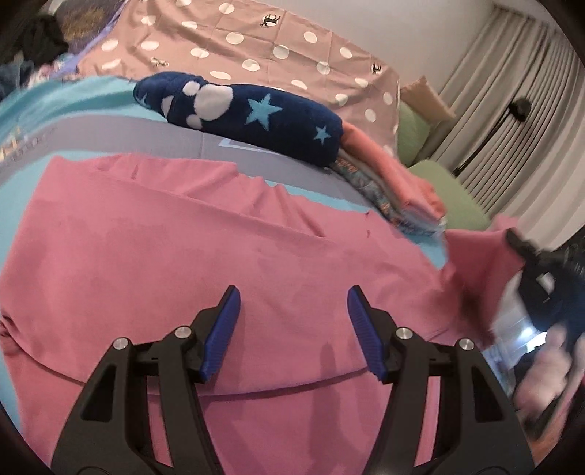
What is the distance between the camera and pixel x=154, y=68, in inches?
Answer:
15.8 in.
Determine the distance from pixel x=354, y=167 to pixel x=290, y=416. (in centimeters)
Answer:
34.9 cm.
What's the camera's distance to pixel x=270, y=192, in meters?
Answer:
0.213 m.
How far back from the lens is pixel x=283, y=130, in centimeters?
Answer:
29.8 cm.
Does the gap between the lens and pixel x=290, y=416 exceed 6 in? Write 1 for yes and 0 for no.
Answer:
0
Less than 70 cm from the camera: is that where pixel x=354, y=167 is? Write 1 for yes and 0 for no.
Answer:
1
